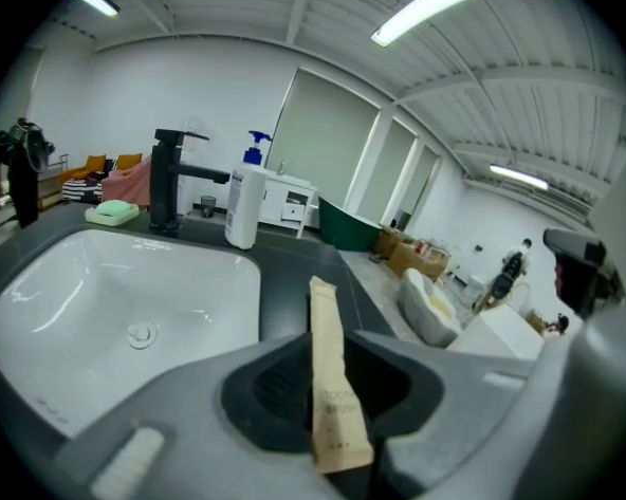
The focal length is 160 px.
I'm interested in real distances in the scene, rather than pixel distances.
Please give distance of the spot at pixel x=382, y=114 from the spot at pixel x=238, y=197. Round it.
About 10 ft apart.
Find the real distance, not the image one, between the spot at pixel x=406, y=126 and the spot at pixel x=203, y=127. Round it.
Somewhere around 11 ft.
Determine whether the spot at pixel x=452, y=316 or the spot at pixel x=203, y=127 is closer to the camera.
The spot at pixel x=452, y=316, by the look of it.
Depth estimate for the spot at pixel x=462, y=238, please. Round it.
Close to 10 ft.
